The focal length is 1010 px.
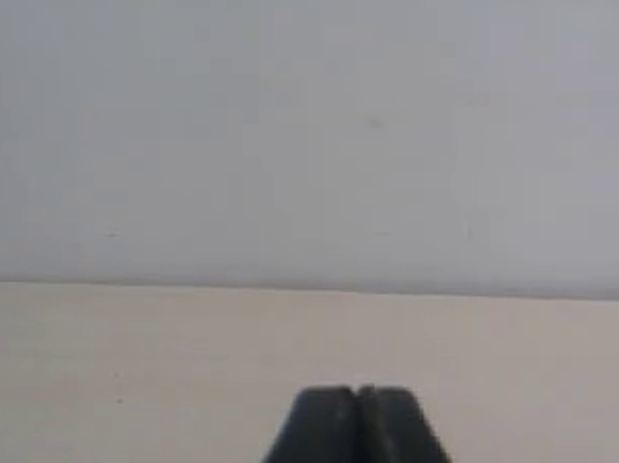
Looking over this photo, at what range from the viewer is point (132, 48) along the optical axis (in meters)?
0.640

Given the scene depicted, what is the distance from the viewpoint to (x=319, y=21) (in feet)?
2.125

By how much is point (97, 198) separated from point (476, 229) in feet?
0.874

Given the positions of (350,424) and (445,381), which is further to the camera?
(445,381)

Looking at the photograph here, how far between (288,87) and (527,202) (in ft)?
0.643

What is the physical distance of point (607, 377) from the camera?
25.27 inches

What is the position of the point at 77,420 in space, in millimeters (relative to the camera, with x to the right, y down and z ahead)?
(-122, 99, 546)

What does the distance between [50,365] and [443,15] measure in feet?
1.075

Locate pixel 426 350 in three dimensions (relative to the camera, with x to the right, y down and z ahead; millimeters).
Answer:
(76, 77, 652)

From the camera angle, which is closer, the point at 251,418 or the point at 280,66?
the point at 251,418

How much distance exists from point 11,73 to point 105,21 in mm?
67

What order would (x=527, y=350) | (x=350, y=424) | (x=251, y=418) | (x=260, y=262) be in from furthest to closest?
(x=260, y=262) → (x=527, y=350) → (x=251, y=418) → (x=350, y=424)

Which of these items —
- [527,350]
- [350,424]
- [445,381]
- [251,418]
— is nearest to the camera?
[350,424]

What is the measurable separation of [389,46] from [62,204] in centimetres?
24.0

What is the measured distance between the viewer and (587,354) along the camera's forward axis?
66.6cm

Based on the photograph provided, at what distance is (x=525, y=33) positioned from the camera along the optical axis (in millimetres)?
669

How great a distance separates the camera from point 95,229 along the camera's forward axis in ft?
2.260

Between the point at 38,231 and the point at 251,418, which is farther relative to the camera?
the point at 38,231

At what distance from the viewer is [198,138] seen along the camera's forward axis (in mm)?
671

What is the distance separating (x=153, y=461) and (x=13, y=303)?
19.5 centimetres

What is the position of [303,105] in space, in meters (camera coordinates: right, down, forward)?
(-0.004, -0.084, 0.671)

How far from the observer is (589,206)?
732mm

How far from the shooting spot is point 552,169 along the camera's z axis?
715mm
